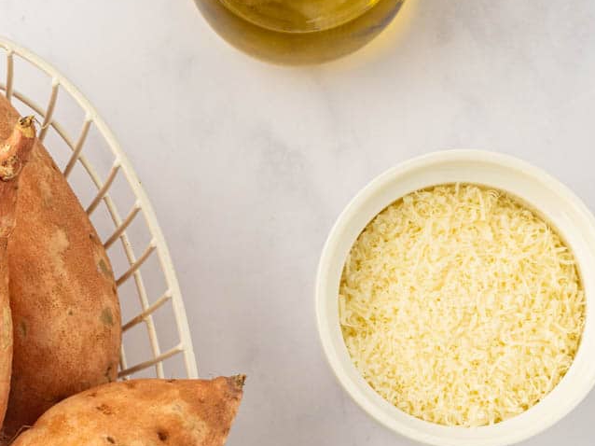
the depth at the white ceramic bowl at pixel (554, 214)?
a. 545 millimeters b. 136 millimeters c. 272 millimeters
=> a. 545 millimeters
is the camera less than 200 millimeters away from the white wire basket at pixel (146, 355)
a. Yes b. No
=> b. No
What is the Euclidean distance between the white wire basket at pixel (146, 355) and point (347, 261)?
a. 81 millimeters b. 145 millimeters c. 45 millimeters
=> a. 81 millimeters
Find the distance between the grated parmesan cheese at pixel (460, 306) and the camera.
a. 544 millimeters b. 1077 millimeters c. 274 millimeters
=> a. 544 millimeters
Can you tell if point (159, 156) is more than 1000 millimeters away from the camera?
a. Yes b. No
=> b. No
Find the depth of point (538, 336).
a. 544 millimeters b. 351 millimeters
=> a. 544 millimeters
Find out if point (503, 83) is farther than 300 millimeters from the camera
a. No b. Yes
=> b. Yes
